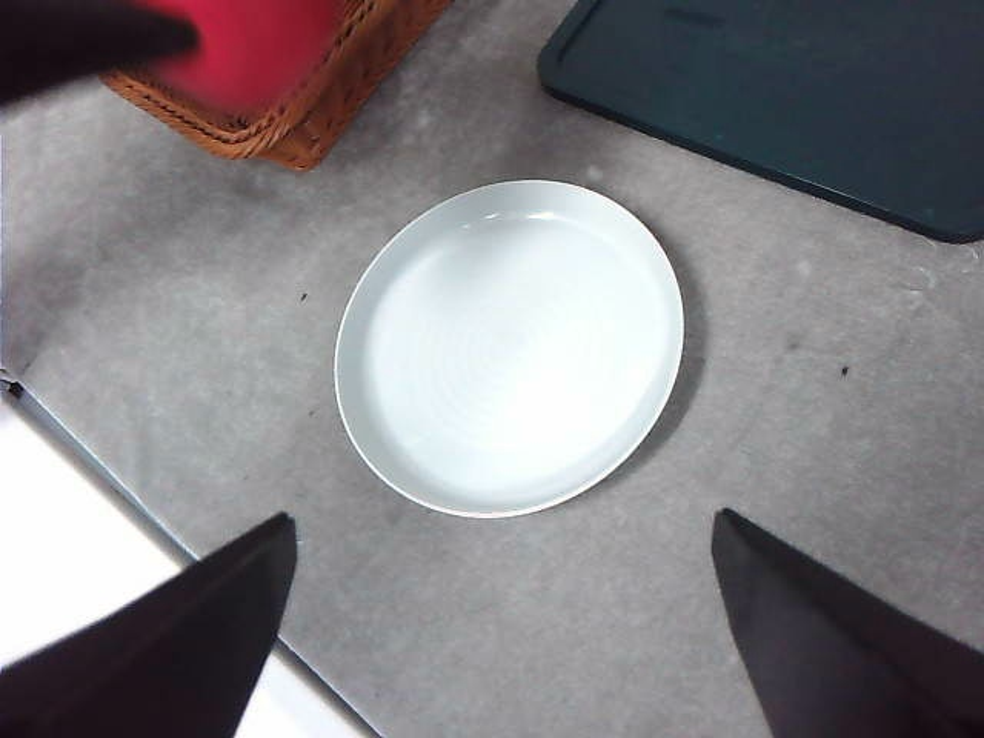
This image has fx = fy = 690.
Camera depth of the plate @ column 508, row 348 relative to the red tomato @ column 262, row 48: farther.
The photo shows the plate @ column 508, row 348, relative to the red tomato @ column 262, row 48, on the right.
To reach the plate @ column 508, row 348, the tray @ column 801, row 94 would have to move horizontally in the image, toward the left.
the on-screen vertical direction for getting the plate @ column 508, row 348 to the red tomato @ column 262, row 48 is up
